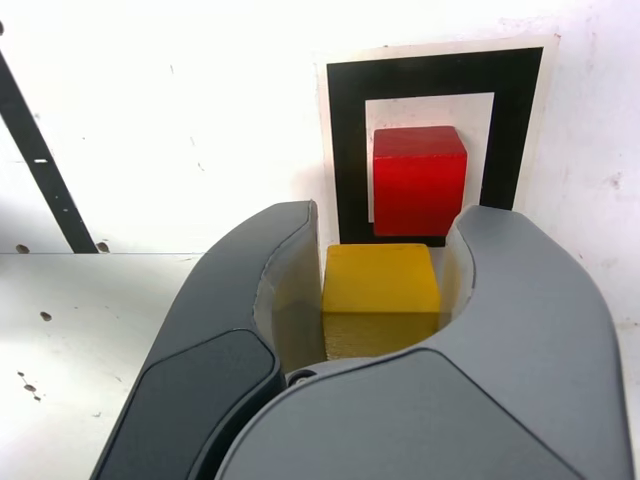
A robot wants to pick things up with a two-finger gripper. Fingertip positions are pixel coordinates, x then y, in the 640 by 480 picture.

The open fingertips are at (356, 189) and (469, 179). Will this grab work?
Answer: Yes

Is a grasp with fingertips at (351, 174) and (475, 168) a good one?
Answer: Yes

